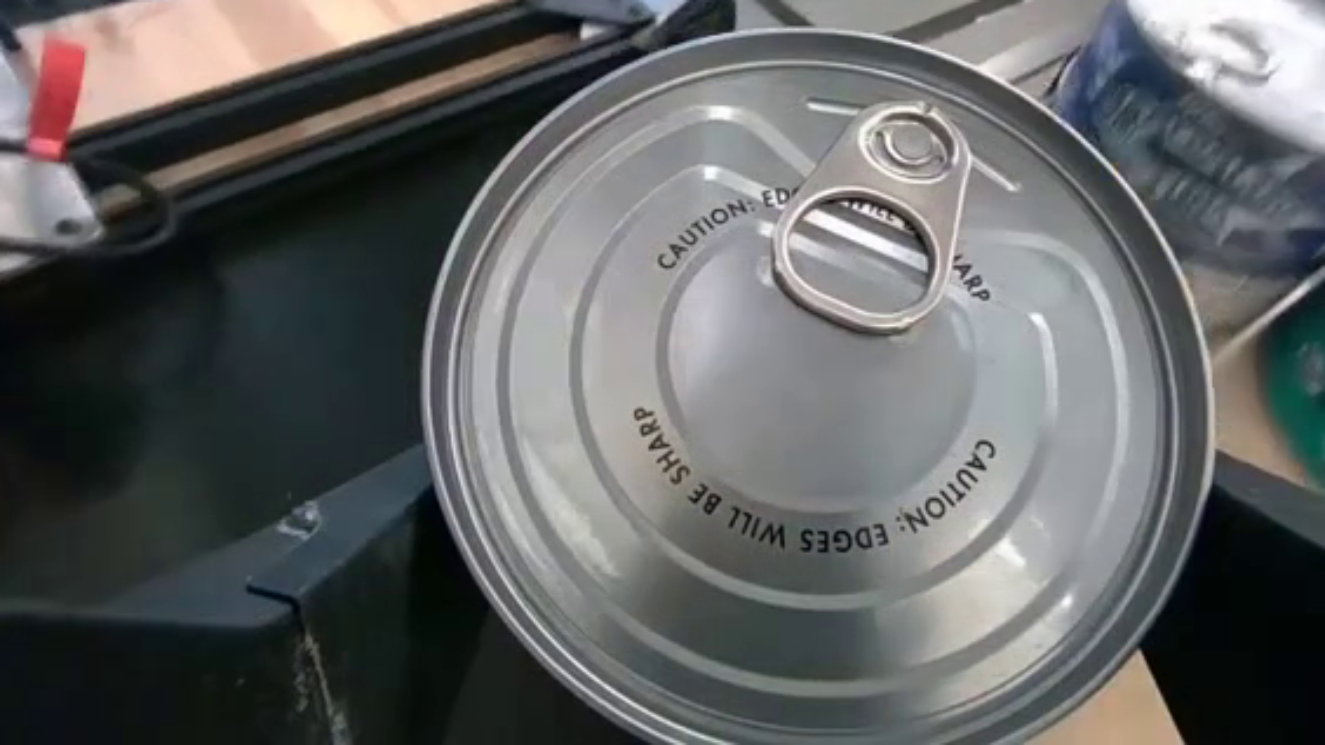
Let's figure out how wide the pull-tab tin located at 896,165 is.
1.9 centimeters
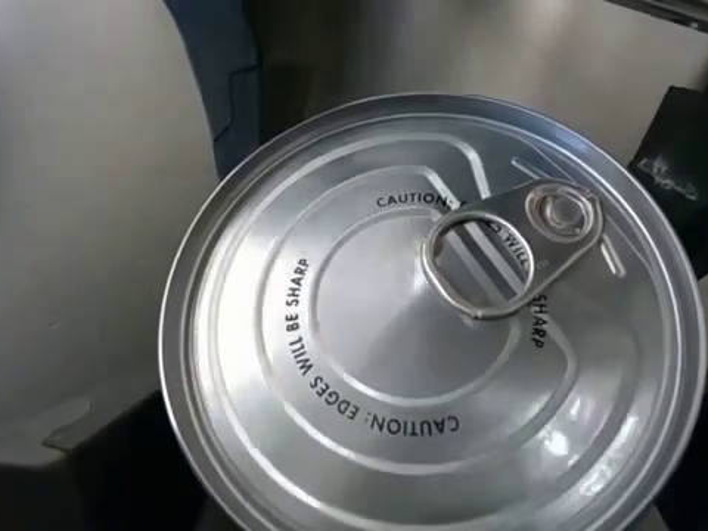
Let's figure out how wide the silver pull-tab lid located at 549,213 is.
1.8 centimeters
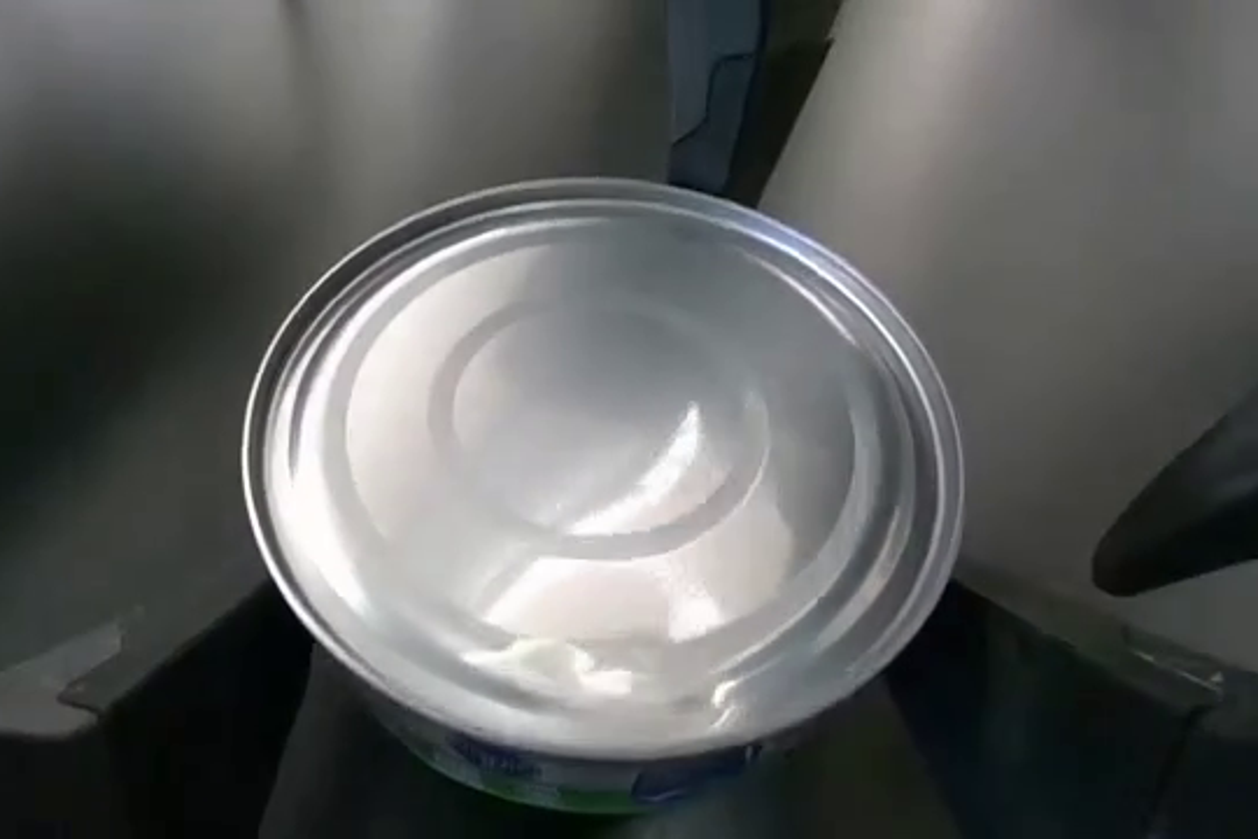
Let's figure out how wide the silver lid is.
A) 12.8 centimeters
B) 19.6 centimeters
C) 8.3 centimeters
C) 8.3 centimeters
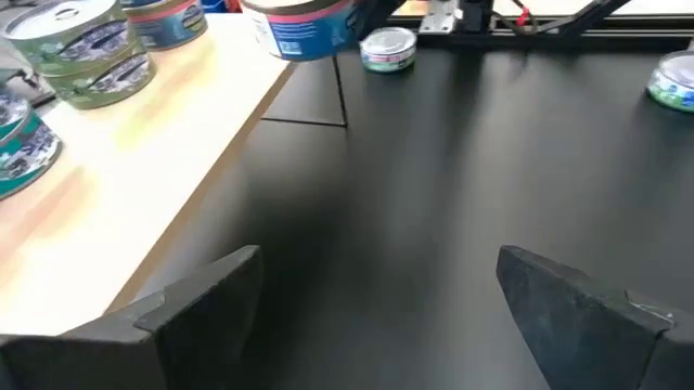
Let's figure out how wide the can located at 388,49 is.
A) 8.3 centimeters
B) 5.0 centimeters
A) 8.3 centimeters
